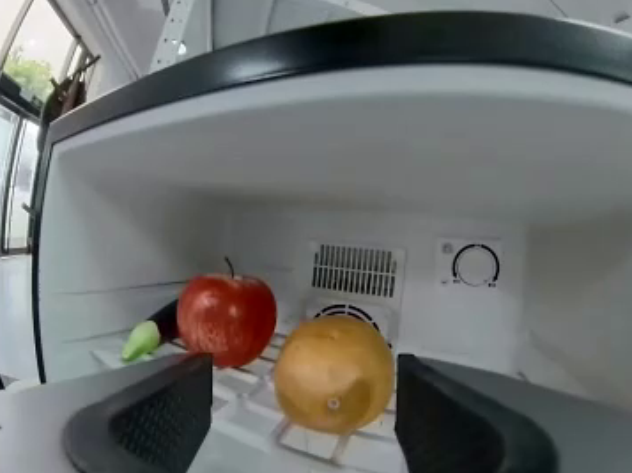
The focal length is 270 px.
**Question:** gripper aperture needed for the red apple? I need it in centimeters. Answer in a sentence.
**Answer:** I'd put it at 7.5 centimeters.

